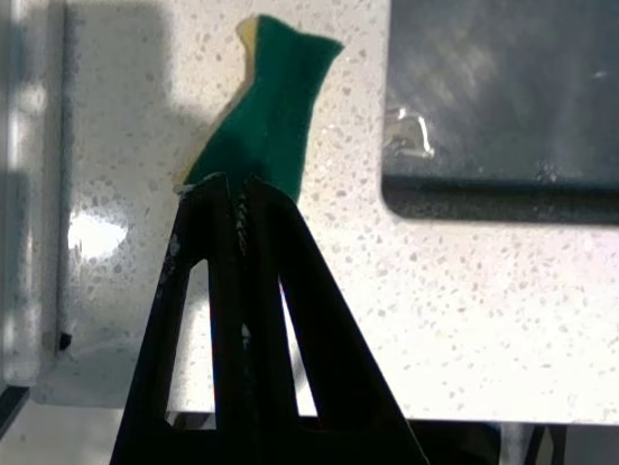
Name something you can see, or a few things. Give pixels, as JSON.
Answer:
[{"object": "sponge", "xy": [271, 114]}]

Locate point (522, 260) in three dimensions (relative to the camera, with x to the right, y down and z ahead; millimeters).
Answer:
(101, 14, 380)

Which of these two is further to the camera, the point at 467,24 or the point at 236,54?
the point at 467,24

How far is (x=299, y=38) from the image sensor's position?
13.89 inches

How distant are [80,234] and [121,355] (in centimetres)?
6.4

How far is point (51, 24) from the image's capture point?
315 mm

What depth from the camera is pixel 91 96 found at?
342mm

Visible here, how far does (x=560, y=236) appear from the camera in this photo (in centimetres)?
38.2

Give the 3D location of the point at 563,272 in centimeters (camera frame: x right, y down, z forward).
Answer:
(12.1, 2.0, 38.4)

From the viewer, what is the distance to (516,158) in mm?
591

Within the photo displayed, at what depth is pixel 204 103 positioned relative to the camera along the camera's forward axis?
35.1cm

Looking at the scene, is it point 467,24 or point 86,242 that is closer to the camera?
point 86,242

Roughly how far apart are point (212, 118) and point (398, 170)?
9.94 inches

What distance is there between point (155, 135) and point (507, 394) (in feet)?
0.71

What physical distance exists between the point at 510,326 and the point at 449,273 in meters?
0.04

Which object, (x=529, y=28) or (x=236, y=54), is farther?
(x=529, y=28)

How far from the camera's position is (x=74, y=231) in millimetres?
345

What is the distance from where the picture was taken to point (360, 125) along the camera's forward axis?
0.36 metres
